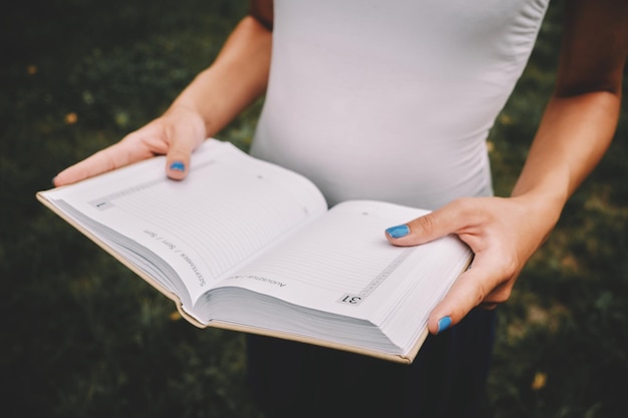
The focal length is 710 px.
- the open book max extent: 27.0 cm
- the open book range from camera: 49.1 cm
